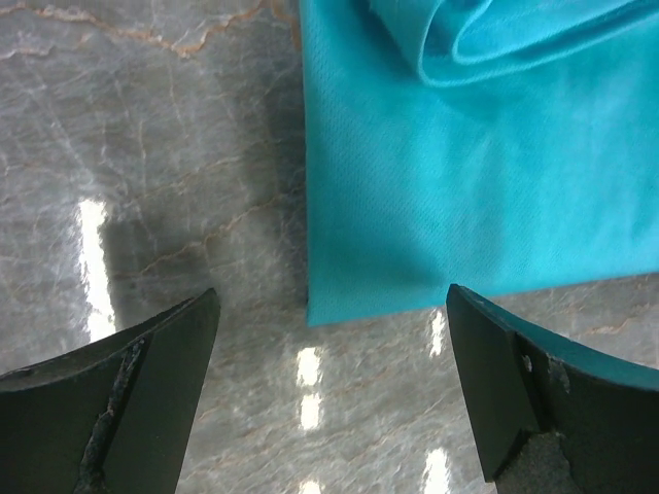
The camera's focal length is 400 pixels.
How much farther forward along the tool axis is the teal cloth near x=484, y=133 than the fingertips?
0.049 m
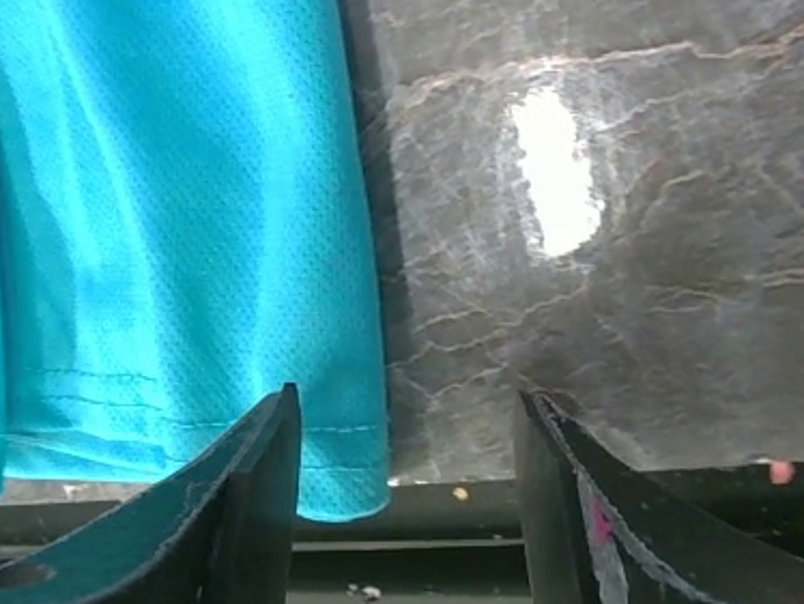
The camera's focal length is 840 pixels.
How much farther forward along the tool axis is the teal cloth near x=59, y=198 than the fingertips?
0.062 m
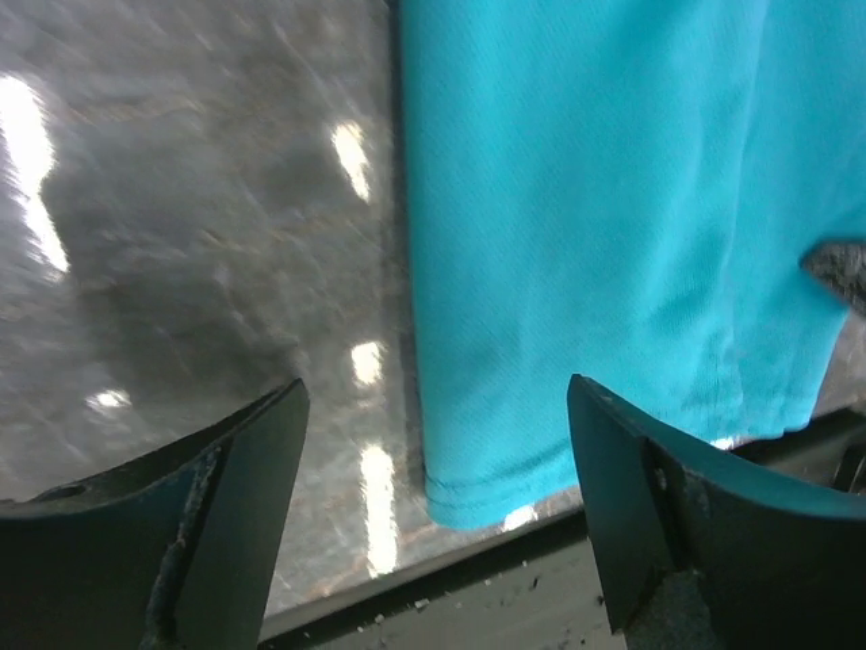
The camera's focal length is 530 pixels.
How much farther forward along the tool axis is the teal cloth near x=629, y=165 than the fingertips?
0.057 m
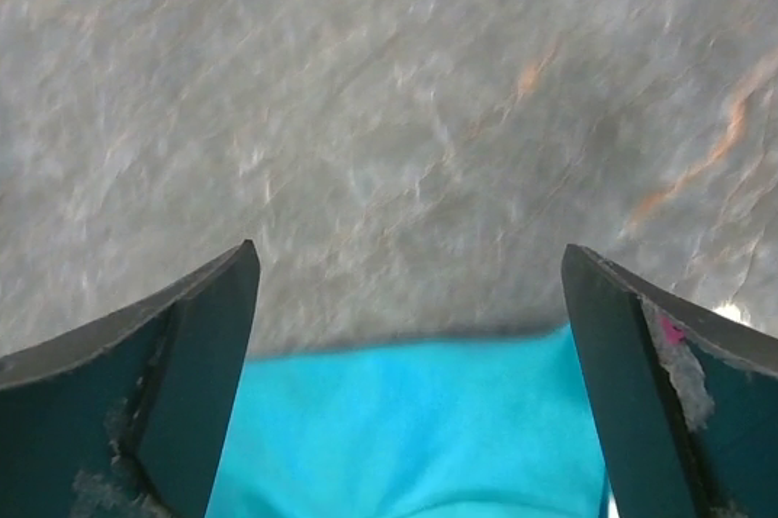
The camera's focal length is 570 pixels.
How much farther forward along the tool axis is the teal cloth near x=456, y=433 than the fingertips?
0.011 m
